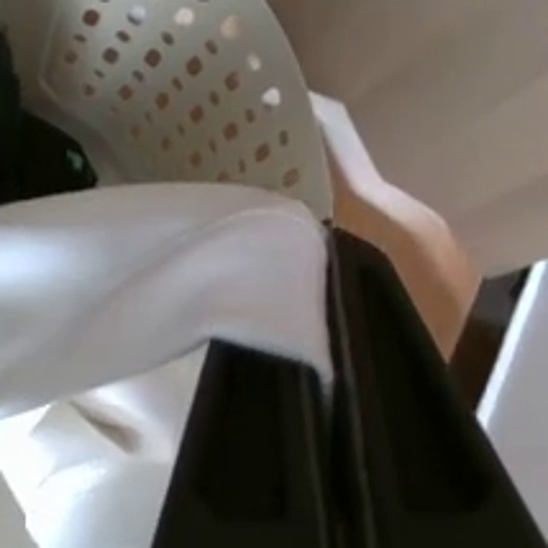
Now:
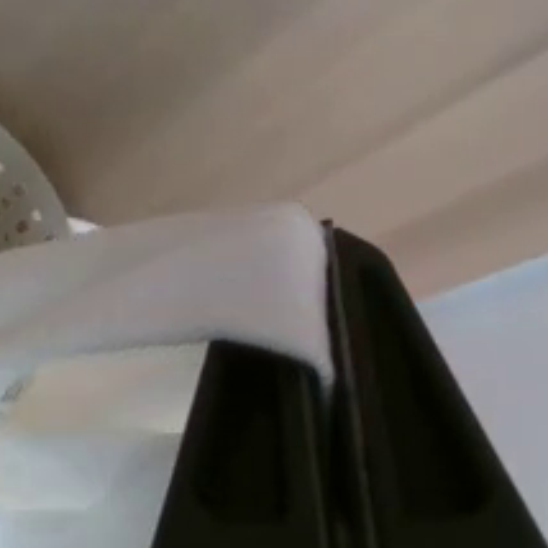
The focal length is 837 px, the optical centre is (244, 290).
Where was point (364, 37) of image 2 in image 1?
out of view
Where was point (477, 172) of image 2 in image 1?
out of view
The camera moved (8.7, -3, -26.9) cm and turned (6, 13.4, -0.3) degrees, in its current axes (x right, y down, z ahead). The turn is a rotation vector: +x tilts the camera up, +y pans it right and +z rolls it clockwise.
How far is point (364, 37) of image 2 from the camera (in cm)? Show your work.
Same point in image 1: out of view, so can't triangulate
Depth by eye: about 87.8 cm
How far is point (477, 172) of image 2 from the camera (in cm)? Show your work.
Same point in image 1: out of view, so can't triangulate
Depth by eye: about 96.8 cm
